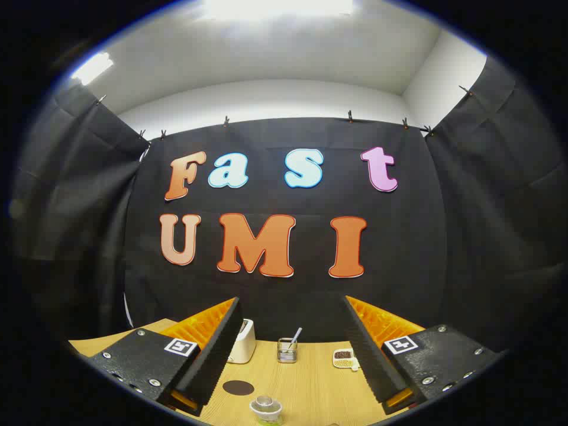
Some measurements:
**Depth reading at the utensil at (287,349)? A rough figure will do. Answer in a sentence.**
From the viewpoint of this photo, the utensil at (287,349) is 20in away.

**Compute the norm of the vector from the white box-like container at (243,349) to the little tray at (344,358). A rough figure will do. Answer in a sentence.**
In the real scene, the white box-like container at (243,349) and the little tray at (344,358) are separated by 13in, point to point.

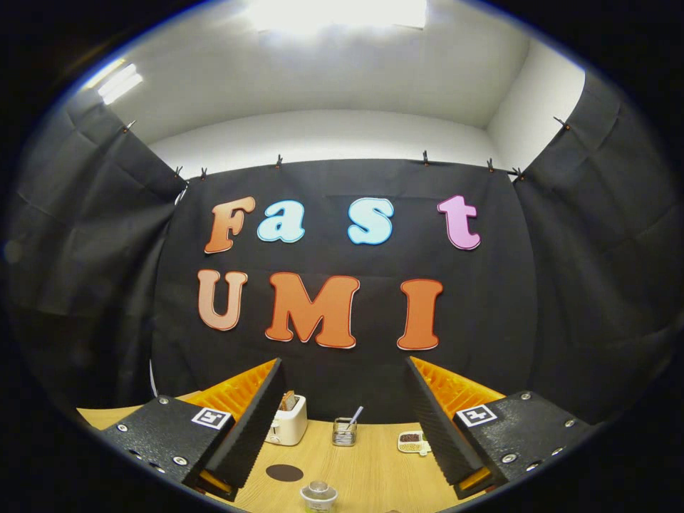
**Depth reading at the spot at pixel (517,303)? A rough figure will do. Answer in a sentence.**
From the viewpoint of this photo, the spot at pixel (517,303) is 26in away.

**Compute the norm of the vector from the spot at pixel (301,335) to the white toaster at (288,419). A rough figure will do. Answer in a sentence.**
In the real scene, the spot at pixel (301,335) and the white toaster at (288,419) are separated by 13in, point to point.

